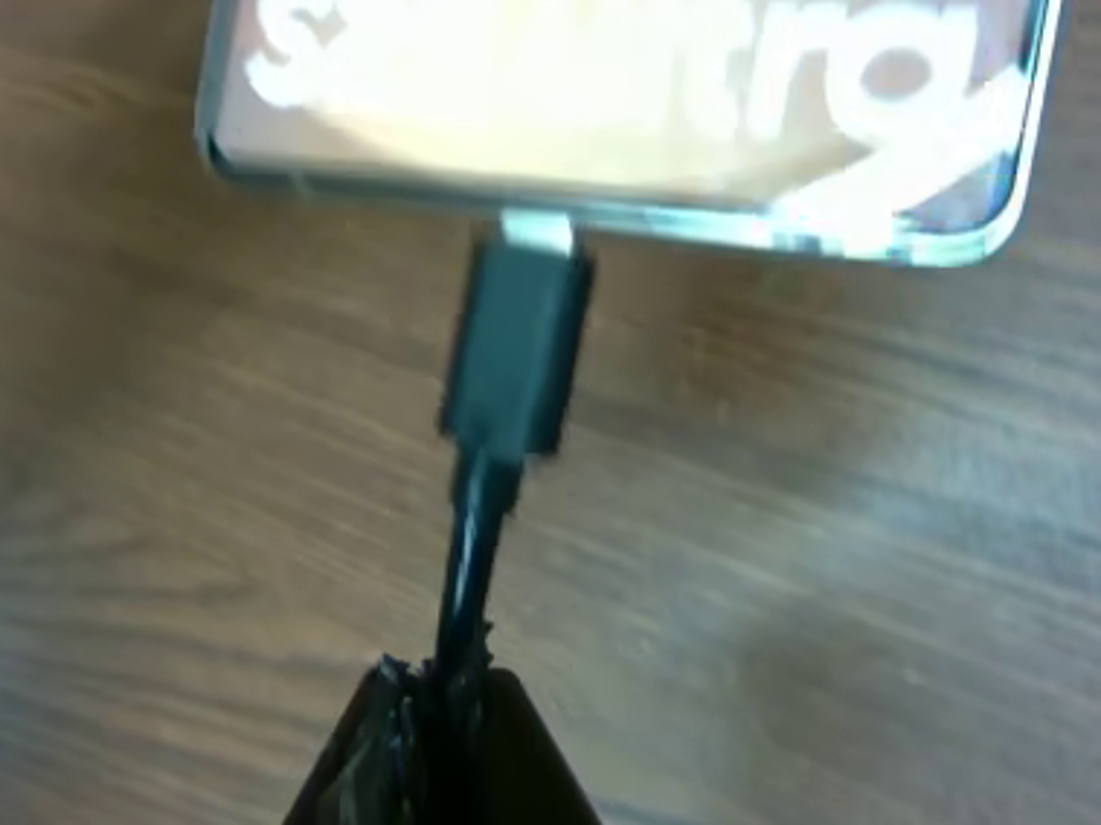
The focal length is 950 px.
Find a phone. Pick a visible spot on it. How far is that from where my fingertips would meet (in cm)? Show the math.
Where the fingertips would meet: at (463, 714), depth ≈ 9.5 cm
Phone: at (678, 42), depth ≈ 8.1 cm
Forward = object depth − fingertip depth = 8.1 − 9.5 = -1.4 cm
Right of the fingertips ≈ 1.8 cm
Down from the fingertips ≈ -6.3 cm
Straight-line distance = √(forward² + right² + down²) = √((-1.4)² + 1.8² + (-6.3)²) = 6.7 cm
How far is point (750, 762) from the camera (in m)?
0.24
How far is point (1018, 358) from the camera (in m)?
0.23
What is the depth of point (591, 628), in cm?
26.0
